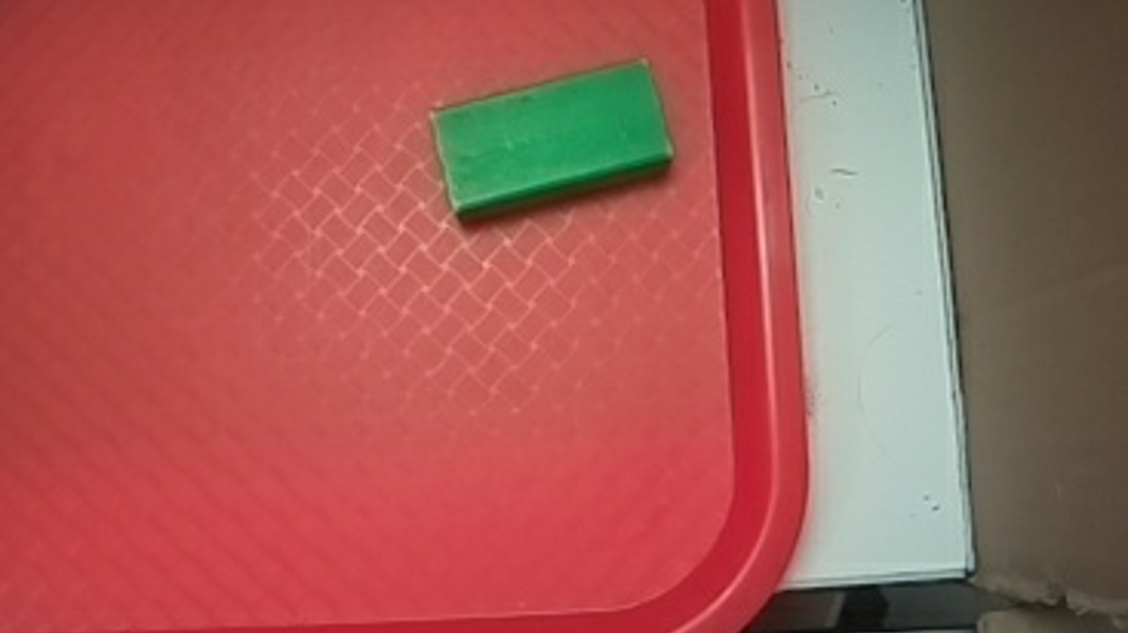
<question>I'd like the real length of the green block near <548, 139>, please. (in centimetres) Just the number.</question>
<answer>6.4</answer>
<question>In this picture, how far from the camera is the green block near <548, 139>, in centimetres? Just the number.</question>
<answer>27.9</answer>
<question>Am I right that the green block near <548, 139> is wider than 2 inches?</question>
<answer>no</answer>
